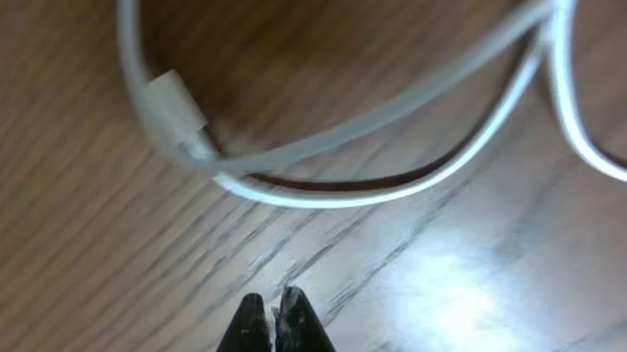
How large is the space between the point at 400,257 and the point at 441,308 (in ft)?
0.069

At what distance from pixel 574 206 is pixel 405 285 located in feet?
0.163

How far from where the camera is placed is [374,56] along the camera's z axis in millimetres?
119

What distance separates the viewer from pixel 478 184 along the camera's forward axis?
13.1cm

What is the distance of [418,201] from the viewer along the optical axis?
5.22 inches

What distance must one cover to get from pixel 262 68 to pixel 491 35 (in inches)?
2.19

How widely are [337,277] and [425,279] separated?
0.025 m

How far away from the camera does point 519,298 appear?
0.143 m

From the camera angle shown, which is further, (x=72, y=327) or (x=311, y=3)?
(x=72, y=327)

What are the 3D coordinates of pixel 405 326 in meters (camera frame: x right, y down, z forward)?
(0.027, 0.045, 0.146)

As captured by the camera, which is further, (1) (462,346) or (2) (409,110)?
(1) (462,346)

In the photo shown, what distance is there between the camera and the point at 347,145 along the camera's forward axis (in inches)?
5.01

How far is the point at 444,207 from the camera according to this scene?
0.437 ft

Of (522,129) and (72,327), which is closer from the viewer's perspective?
(522,129)

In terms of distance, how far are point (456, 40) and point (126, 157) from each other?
3.59 inches

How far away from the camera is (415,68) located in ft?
0.395

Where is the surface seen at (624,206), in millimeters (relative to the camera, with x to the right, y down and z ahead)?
(81, 8, 134)

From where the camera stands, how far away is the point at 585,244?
0.138 metres

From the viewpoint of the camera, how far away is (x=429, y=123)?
12.5cm

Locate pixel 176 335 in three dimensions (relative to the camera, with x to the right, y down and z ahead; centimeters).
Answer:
(-4.4, 5.1, 14.8)
